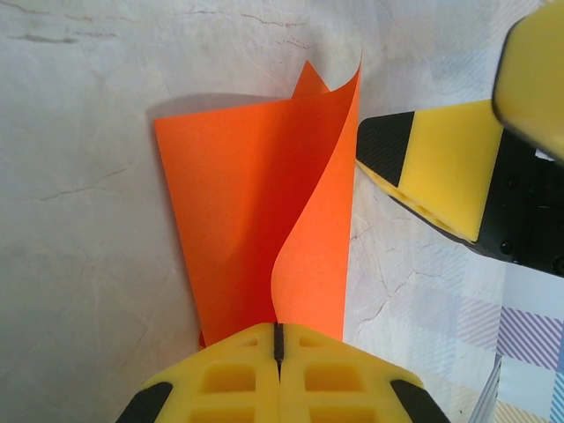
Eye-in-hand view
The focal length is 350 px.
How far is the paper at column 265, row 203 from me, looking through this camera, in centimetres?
10.0

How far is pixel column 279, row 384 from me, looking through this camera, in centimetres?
6.2

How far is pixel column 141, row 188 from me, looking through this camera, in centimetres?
7.7

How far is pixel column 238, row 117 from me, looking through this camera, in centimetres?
9.2

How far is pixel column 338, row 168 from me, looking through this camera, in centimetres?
11.1

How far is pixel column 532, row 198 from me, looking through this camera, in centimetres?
13.4

